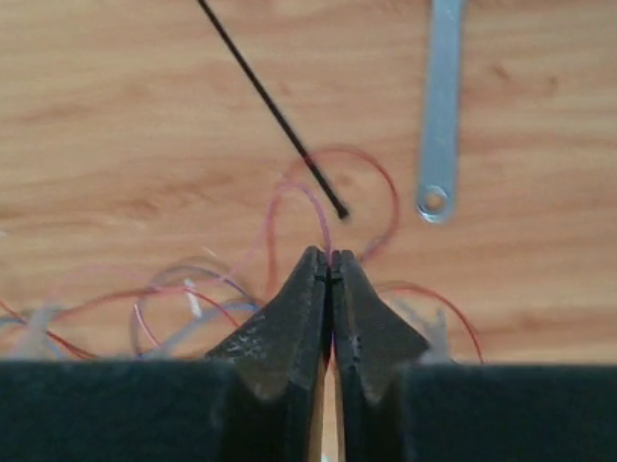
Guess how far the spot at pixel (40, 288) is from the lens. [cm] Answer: 43.4 cm
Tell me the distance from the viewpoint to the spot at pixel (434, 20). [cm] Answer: 43.1 cm
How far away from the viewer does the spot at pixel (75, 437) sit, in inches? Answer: 1.5 in
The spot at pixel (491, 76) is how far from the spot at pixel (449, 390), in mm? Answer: 428 mm
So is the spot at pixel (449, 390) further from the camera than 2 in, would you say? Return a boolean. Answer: false
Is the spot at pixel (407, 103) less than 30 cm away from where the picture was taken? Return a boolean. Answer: false
